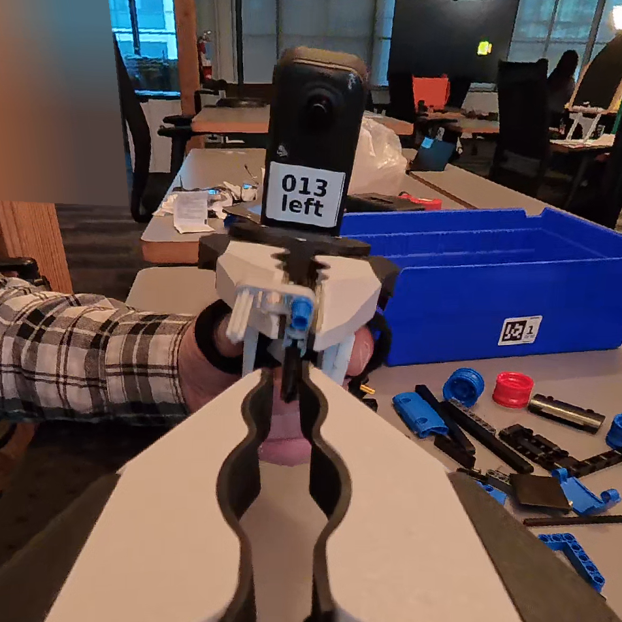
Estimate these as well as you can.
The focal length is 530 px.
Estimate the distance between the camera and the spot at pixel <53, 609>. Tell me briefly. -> Its depth is about 6.1 cm.
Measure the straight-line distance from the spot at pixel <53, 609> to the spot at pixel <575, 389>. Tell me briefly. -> approx 52.3 cm
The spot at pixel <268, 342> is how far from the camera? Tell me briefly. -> It's about 23.2 cm away.
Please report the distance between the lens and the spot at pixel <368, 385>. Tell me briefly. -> About 49.4 cm.
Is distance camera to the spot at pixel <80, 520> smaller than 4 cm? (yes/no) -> No.
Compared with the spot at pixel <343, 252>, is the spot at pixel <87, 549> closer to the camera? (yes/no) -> Yes.
